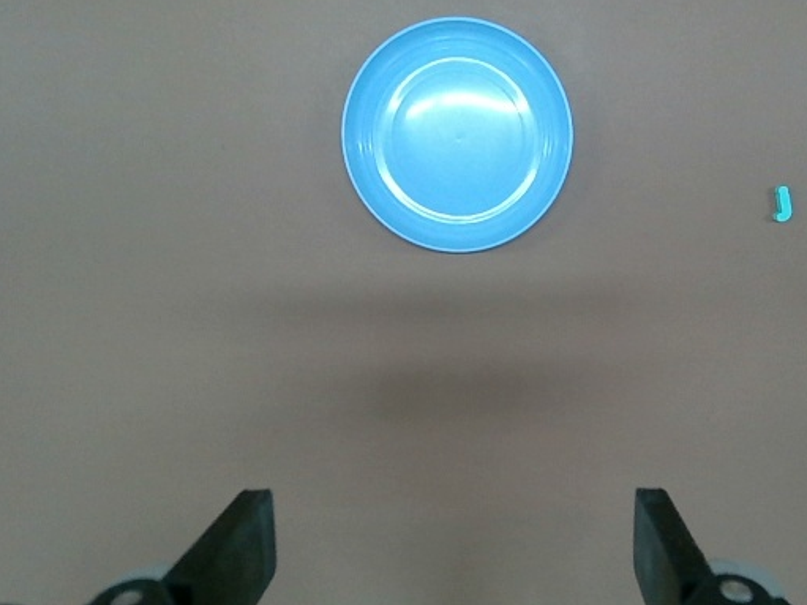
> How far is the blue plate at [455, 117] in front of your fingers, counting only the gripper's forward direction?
The blue plate lies ahead of the gripper tips, along the gripper axis, by 388 millimeters.
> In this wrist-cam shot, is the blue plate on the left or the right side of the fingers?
With respect to the fingers, the blue plate is located on the left.
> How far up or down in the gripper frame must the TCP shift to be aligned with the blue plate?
To bring the jaws onto the blue plate vertically in the wrist view, the gripper should travel 163 millimeters up.
